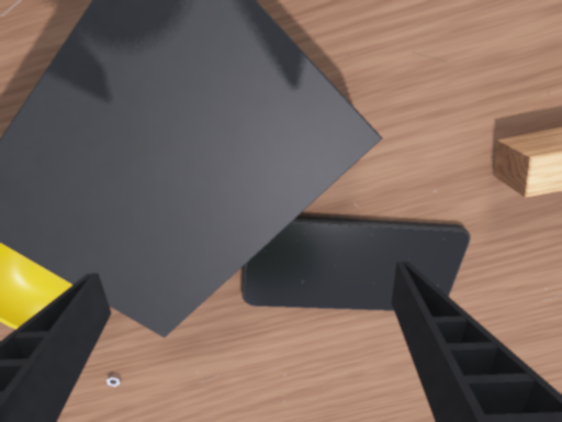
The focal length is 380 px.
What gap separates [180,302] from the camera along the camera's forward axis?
217mm

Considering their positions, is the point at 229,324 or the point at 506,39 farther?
the point at 229,324

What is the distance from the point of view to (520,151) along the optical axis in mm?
221

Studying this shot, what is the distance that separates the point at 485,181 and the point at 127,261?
23.3 cm

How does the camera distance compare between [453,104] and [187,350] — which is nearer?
[453,104]

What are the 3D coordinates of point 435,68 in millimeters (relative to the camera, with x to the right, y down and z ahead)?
(90, -83, 220)

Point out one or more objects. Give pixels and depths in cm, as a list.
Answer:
- block [530, 162]: 21.3 cm
- phone [349, 262]: 27.1 cm
- nut [114, 379]: 31.8 cm
- box [170, 151]: 17.5 cm

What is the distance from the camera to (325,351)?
0.323 metres

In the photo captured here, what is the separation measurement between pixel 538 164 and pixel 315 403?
277mm

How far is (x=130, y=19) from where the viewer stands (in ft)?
0.490

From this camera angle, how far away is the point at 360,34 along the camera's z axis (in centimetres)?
20.9

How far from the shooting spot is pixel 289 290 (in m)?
0.280

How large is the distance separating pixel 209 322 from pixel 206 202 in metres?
0.148

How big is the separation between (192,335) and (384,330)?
0.523ft

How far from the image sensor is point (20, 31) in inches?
7.86

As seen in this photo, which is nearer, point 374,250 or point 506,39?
point 506,39

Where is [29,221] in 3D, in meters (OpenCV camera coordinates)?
(-0.126, 0.005, 0.188)

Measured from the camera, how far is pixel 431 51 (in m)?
0.215
